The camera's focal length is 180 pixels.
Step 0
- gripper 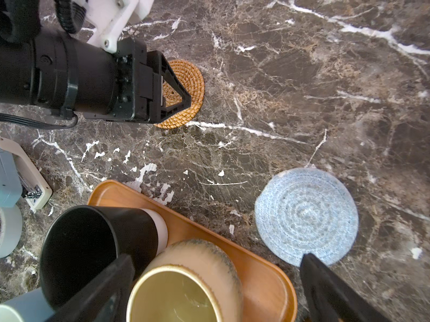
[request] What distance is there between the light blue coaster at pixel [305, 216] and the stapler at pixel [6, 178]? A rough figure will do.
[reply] The real-world distance between the light blue coaster at pixel [305, 216] and the stapler at pixel [6, 178] is approximately 43 centimetres.
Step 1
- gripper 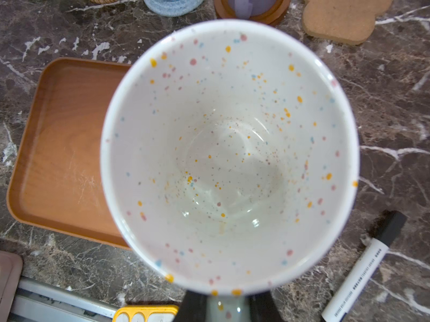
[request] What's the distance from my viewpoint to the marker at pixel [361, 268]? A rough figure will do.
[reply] From where the picture was taken, the marker at pixel [361, 268] is about 19 centimetres away.
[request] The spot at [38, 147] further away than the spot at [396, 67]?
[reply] Yes.
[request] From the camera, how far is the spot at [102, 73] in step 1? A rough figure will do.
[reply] The spot at [102, 73] in step 1 has a depth from the camera of 28 centimetres.
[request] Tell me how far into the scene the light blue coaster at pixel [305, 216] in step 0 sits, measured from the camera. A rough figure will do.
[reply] Along the camera's viewing axis, the light blue coaster at pixel [305, 216] in step 0 is 21 centimetres out.
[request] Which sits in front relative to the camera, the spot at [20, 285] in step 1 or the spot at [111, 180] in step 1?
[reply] Depth-wise, of the spot at [20, 285] in step 1 and the spot at [111, 180] in step 1, the nearer is the spot at [111, 180] in step 1.
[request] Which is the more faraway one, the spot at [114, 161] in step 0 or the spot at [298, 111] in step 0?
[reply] Of the pair the spot at [114, 161] in step 0 and the spot at [298, 111] in step 0, the one farther out is the spot at [114, 161] in step 0.
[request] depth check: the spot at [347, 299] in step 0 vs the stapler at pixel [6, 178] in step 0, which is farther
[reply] Checking the spot at [347, 299] in step 0 against the stapler at pixel [6, 178] in step 0, the farther from the camera turns out to be the stapler at pixel [6, 178] in step 0.
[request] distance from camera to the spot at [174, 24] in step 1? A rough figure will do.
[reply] The distance from the camera to the spot at [174, 24] in step 1 is 27 centimetres.
